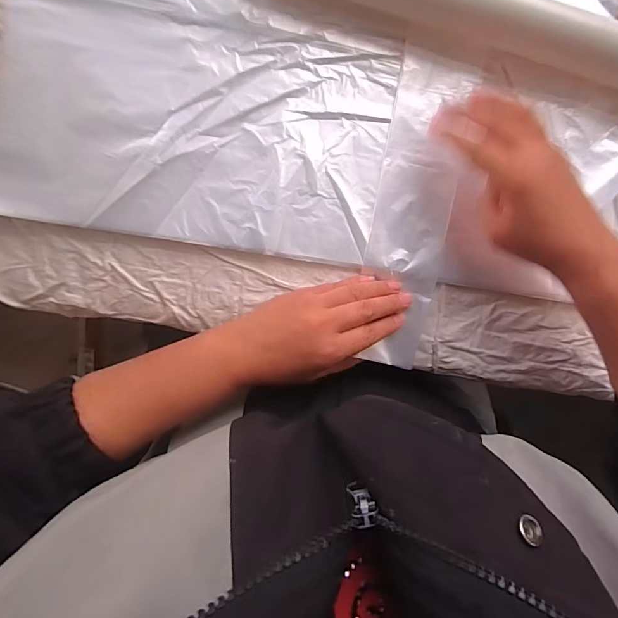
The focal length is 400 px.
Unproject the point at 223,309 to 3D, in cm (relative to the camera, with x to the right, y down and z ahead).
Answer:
(-6.8, 0.0, 34.0)

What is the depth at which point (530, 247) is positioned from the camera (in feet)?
0.825

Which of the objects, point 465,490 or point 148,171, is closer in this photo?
point 465,490

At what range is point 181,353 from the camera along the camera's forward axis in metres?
0.298

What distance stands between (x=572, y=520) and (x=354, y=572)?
126 millimetres

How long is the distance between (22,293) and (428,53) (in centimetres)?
37.7

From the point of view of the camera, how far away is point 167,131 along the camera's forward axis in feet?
1.029

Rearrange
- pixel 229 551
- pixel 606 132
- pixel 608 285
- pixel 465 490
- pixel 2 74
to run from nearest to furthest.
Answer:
pixel 465 490 < pixel 229 551 < pixel 608 285 < pixel 606 132 < pixel 2 74

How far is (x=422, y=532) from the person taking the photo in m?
0.149

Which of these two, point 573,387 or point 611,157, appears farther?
point 573,387

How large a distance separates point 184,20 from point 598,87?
32.5 cm

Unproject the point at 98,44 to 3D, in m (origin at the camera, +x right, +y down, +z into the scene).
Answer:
(-0.154, -0.197, 0.309)

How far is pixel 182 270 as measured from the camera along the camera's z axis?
33.8 centimetres

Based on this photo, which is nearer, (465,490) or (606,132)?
(465,490)

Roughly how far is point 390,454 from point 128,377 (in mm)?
192

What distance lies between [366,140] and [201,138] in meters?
0.128

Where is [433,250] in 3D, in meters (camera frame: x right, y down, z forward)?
(0.103, -0.049, 0.316)

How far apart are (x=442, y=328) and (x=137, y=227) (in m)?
0.255

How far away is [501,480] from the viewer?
0.163 meters

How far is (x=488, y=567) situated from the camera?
0.137 m

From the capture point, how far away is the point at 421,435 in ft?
0.568

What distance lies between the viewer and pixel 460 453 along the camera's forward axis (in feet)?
0.535

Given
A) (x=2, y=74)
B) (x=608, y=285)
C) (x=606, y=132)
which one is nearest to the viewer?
(x=608, y=285)
